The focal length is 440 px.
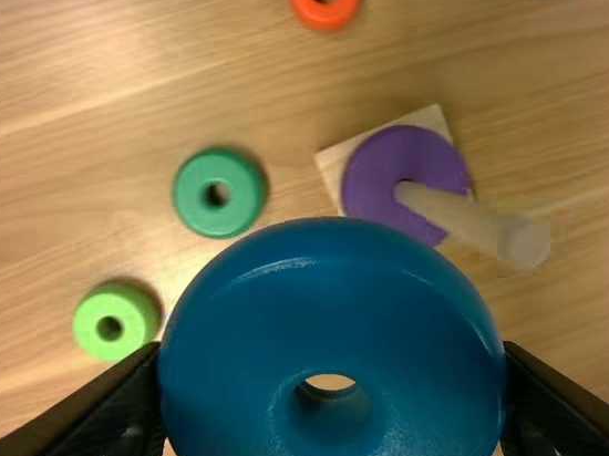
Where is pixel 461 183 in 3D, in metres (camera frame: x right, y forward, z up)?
(0.092, 0.251, 0.026)

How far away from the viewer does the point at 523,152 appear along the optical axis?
28.7cm

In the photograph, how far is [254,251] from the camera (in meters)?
0.076

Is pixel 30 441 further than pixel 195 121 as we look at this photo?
No

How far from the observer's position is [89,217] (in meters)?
0.296

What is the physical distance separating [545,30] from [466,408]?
287 millimetres

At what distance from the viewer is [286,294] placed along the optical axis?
2.90 inches

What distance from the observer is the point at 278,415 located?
80 mm

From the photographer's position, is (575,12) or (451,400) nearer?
(451,400)

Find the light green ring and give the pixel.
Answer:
(112, 349)

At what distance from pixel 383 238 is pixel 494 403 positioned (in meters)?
0.035

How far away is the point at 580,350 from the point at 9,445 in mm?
357

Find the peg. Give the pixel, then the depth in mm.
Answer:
(481, 225), 125 mm

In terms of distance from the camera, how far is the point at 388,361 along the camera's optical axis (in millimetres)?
75

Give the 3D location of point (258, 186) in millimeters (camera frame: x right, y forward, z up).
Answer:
(-29, 275, 26)

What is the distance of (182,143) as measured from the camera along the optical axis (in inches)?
11.30

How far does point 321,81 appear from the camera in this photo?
28.0 centimetres

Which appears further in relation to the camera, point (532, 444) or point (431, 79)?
point (431, 79)
